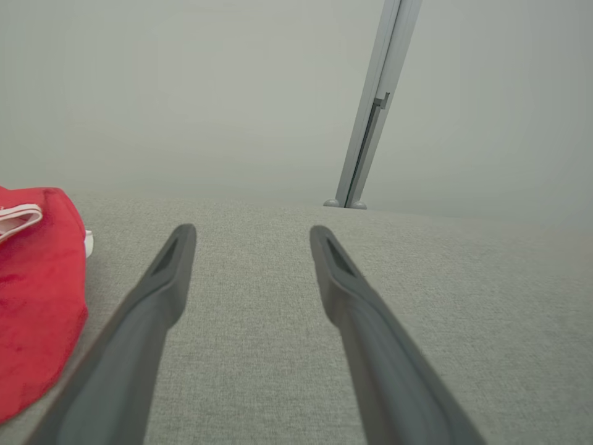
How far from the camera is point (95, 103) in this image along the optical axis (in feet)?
1.931

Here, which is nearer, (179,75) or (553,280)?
(553,280)

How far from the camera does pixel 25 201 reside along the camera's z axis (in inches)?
8.10

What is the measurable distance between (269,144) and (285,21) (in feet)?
0.791

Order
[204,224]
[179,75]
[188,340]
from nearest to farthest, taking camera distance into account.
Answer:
1. [188,340]
2. [204,224]
3. [179,75]

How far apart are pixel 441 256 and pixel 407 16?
48.6 centimetres

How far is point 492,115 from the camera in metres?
0.707

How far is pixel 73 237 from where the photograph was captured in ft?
0.713

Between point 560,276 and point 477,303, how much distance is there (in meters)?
0.153

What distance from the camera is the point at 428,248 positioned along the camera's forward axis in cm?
38.5

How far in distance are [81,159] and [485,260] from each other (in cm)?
78.9

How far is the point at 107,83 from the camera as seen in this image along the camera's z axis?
0.573 m

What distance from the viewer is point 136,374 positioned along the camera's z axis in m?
0.059

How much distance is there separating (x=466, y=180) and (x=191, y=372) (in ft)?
2.598

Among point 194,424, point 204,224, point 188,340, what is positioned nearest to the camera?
point 194,424

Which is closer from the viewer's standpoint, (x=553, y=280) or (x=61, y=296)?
(x=61, y=296)

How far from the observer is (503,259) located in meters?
0.391

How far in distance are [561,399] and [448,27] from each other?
640 mm

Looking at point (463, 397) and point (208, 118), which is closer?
point (463, 397)

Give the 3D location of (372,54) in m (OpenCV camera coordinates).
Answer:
(0.151, -0.337, 0.615)

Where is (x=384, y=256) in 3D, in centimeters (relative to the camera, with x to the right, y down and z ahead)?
(9.7, 3.8, 35.2)

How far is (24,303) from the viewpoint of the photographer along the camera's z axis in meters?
0.173

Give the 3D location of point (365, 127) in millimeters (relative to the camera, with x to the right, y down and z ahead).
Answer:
(155, -215, 697)
